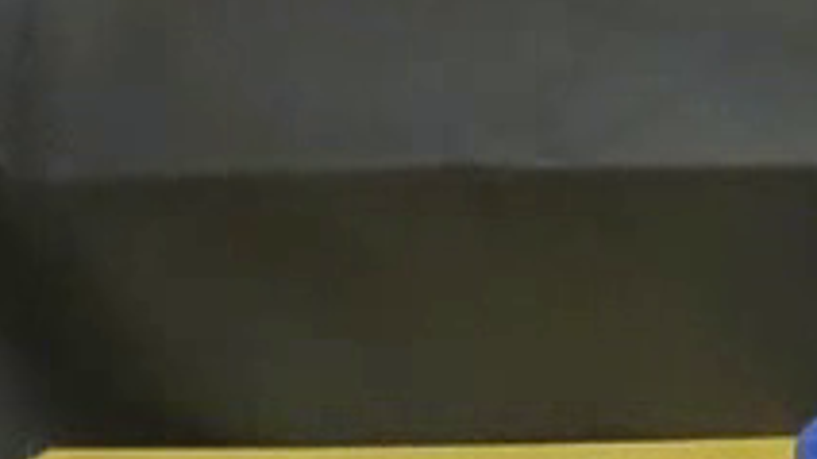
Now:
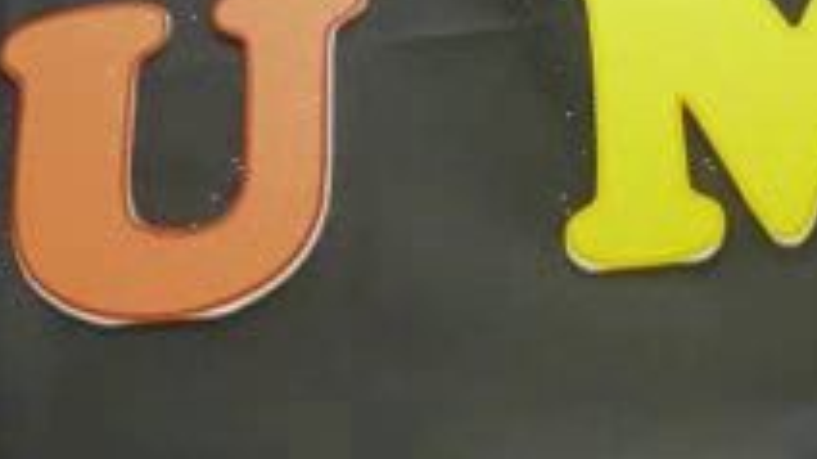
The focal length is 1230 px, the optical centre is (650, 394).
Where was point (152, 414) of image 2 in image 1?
[234, 66]
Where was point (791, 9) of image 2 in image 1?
out of view
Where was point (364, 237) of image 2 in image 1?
out of view
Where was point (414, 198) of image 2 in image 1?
out of view
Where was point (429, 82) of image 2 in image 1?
out of view
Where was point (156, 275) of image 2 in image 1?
out of view
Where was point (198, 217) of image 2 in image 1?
out of view
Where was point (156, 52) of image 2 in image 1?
out of view
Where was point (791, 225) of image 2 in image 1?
out of view
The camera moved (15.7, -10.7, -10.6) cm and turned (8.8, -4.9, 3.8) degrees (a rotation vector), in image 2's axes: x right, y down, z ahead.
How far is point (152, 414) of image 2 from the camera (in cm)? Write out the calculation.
Match in image 1: (234, 66)
Lens distortion: too large to triangulate
Depth: about 81.4 cm
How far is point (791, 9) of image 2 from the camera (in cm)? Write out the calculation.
Match in image 1: out of view, so can't triangulate
Depth: about 78.9 cm
